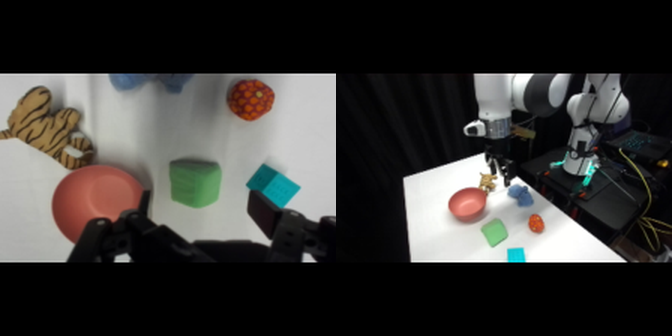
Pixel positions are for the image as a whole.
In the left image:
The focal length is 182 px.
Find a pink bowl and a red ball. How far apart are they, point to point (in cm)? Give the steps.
Pink bowl: pixel (93, 203), depth ≈ 37.2 cm
Red ball: pixel (251, 99), depth ≈ 27.4 cm
Offset across the image ≈ 32.8 cm
Depth offset = 37.2 - 27.4 = 9.8 cm
Straight-line distance = sqrt(offset across the image^2 + depth offset^2) = sqrt(32.8^2 + 9.8^2) = 34.2 cm
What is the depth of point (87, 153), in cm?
30.9
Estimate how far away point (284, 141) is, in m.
0.346
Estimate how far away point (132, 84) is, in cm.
27.1
